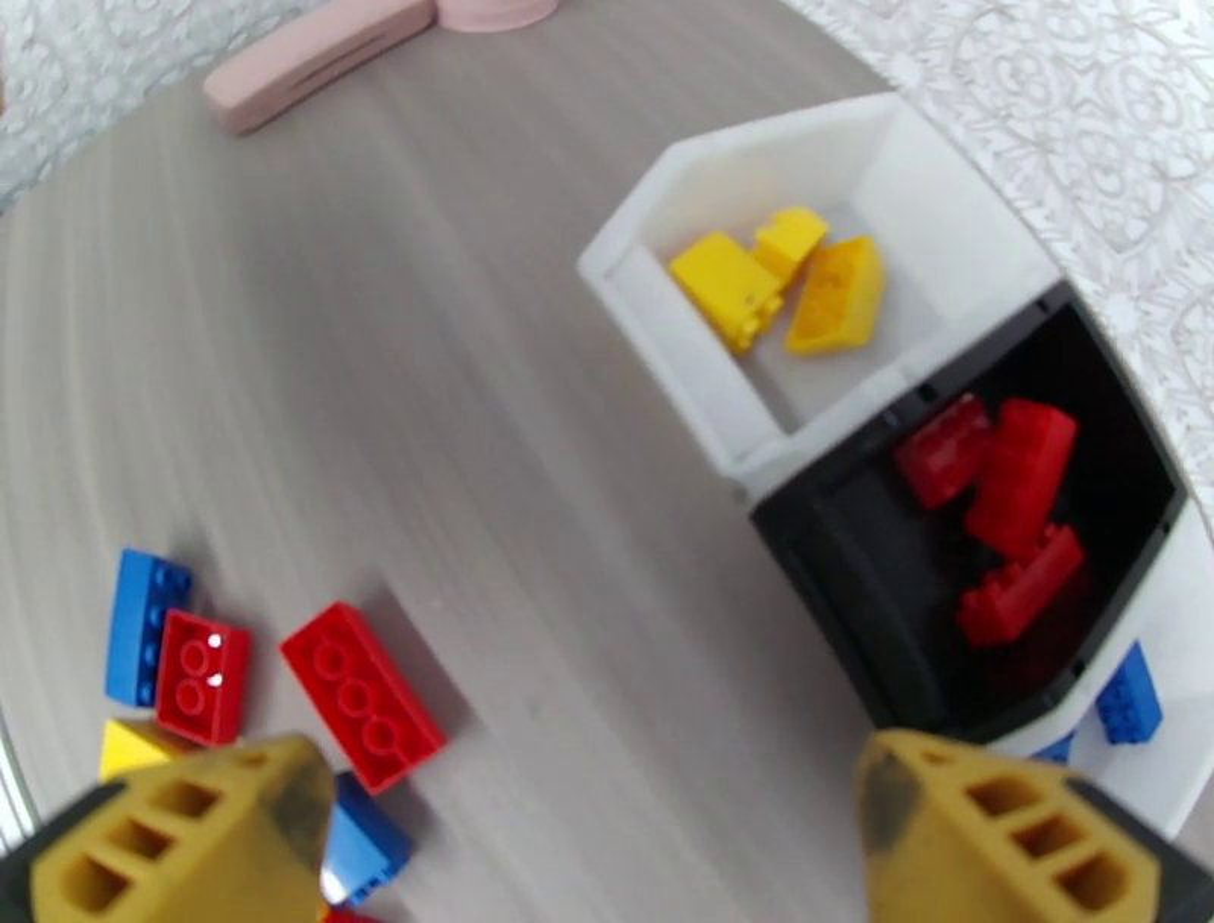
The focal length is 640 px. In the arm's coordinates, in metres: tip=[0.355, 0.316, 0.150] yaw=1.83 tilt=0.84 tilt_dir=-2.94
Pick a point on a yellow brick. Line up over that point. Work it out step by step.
Yellow brick: at (844, 286)
Going straight down, the gripper lands at: (585, 733)
Error right in the image ≈ 0.115 m
Error up in the image ≈ 0.179 m
Image right, in the arm's axes = (cos(yaw), sin(yaw)) = (cos(1.83), sin(1.83)) = (-0.256, 0.967)
Image up, in the arm's axes = (-sin(yaw), cos(yaw)) = (-0.967, -0.256)
Move = error right × image right + error up × image up = 0.115 × (-0.256, 0.967) + 0.179 × (-0.967, -0.256) = (-0.203, 0.065) m
Target = tip + move = (0.355, 0.316) + (-0.203, 0.065) = (0.152, 0.381) m
Length of the move = √((-0.203)² + 0.065²) = 0.213 m
Lined up before the move (within 0.02 m)? 0.213 ≥ 0.02, so no
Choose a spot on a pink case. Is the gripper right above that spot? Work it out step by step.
Pink case: at (339, 37)
Going straight down, the gripper lands at: (585, 733)
Error right in the image ≈ -0.161 m
Error up in the image ≈ 0.383 m
Image right, in the arm's axes = (cos(yaw), sin(yaw)) = (cos(1.83), sin(1.83)) = (-0.256, 0.967)
Image up, in the arm's axes = (-sin(yaw), cos(yaw)) = (-0.967, -0.256)
Move = error right × image right + error up × image up = -0.161 × (-0.256, 0.967) + 0.383 × (-0.967, -0.256) = (-0.329, -0.254) m
Target = tip + move = (0.355, 0.316) + (-0.329, -0.254) = (0.026, 0.062) m
Length of the move = √((-0.329)² + (-0.254)²) = 0.416 m
Lined up (within 0.02 m)? 0.416 ≥ 0.02, so no
